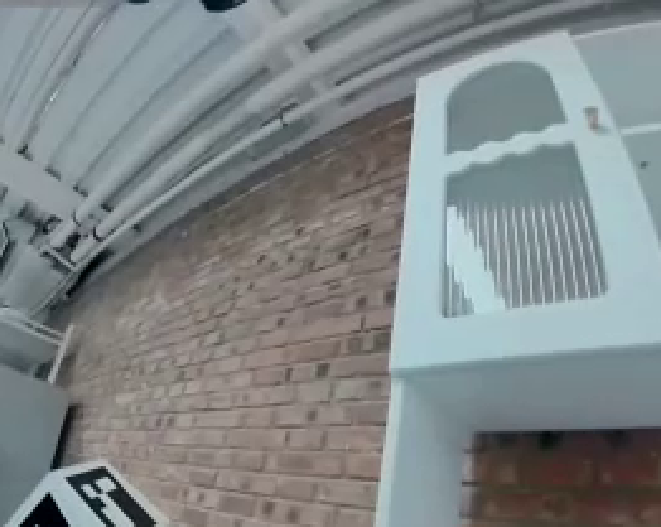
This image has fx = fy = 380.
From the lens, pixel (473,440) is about 0.611 m away.
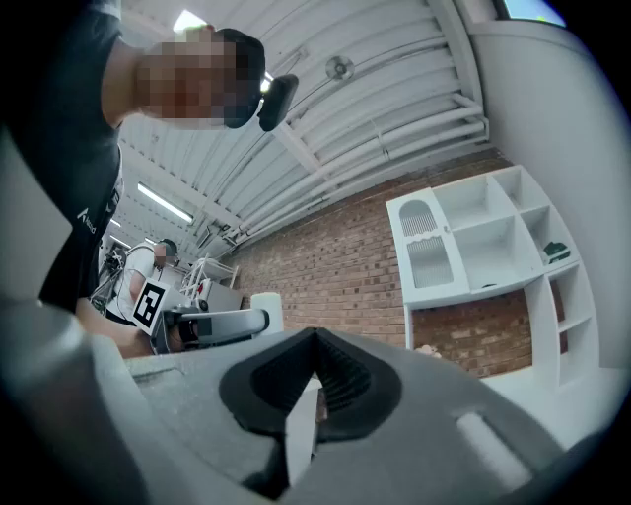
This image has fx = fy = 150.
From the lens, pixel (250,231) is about 2.531 m away.
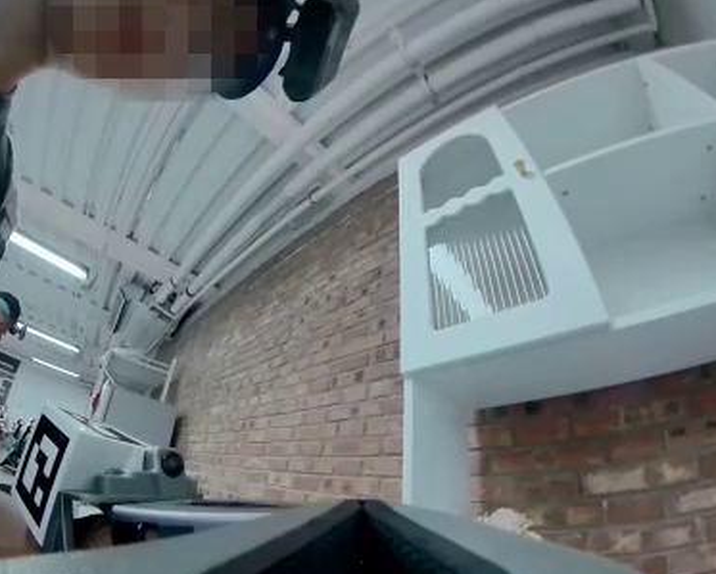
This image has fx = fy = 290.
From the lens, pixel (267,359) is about 1.446 m away.
